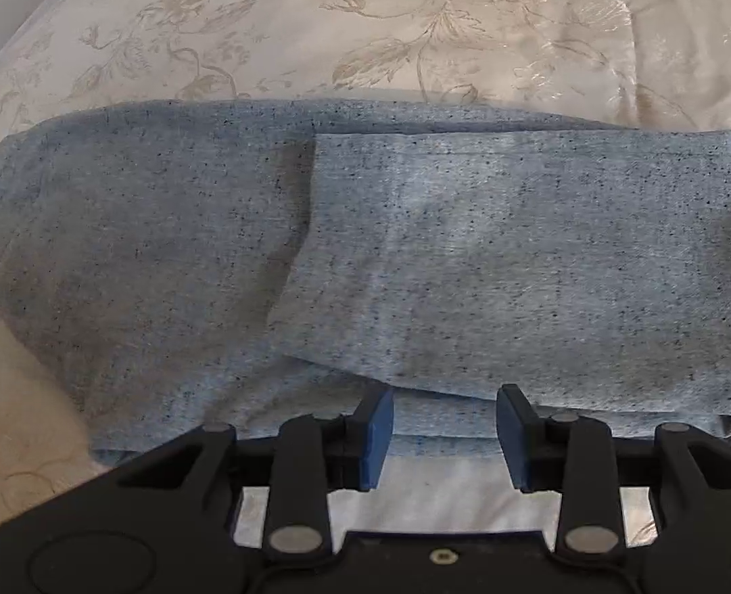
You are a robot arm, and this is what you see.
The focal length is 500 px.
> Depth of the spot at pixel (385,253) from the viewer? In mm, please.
About 290 millimeters.
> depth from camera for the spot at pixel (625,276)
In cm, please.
About 24.6 centimeters from the camera.
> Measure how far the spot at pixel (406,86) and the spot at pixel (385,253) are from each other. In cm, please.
The distance is about 13.3 centimeters.
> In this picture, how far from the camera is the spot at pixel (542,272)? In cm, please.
I'd estimate 26.0 centimeters.
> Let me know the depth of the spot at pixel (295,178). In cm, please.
The spot at pixel (295,178) sits about 32.6 centimeters away.
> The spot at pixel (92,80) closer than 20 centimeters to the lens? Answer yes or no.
no
